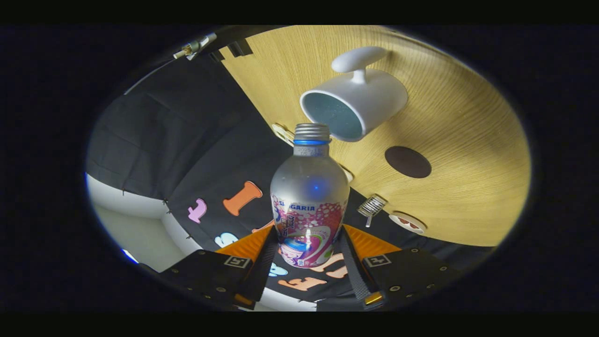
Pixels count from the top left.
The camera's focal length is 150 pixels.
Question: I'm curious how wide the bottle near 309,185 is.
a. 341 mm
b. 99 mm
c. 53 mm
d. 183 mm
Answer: c. 53 mm

